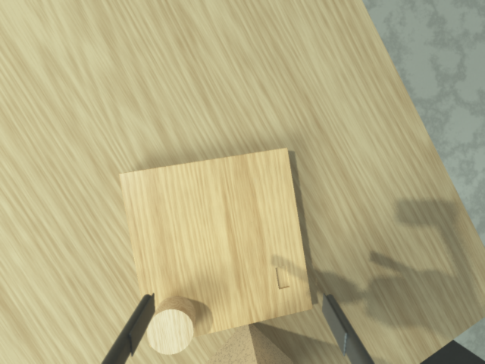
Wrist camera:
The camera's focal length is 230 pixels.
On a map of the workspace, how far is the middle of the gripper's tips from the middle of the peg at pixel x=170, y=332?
100 millimeters
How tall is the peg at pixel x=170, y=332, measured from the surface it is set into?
27 millimeters
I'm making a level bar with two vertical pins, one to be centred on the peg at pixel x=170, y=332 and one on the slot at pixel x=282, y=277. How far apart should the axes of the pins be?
125 millimeters
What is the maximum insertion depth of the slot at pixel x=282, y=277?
3 millimeters
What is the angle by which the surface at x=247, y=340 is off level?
89 deg
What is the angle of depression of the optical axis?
83 deg
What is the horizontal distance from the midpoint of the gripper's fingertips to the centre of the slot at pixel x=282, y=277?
78 millimeters
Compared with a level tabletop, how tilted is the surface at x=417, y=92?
0 deg
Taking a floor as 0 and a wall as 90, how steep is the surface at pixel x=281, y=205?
0 deg
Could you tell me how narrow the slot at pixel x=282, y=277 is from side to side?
13 millimeters
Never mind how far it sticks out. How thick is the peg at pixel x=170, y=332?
44 millimeters
